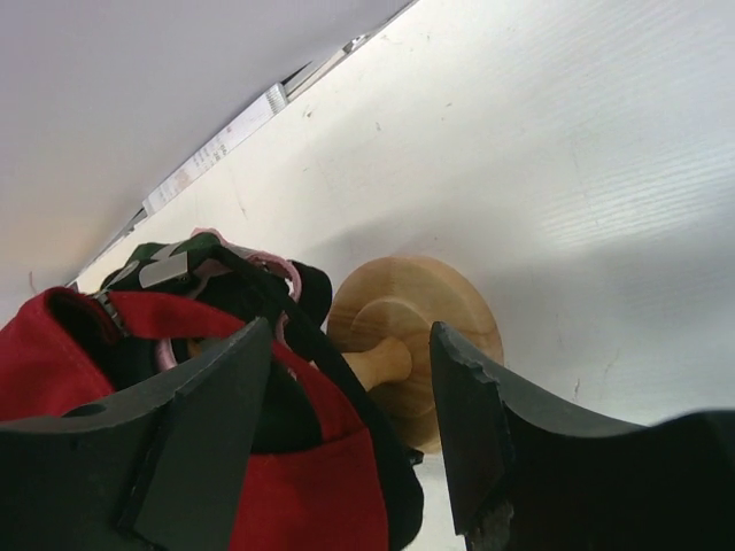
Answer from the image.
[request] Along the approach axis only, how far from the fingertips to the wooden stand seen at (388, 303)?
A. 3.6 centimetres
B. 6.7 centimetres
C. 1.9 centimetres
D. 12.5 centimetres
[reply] D. 12.5 centimetres
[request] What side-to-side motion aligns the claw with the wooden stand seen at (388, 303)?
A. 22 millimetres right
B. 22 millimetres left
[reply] A. 22 millimetres right
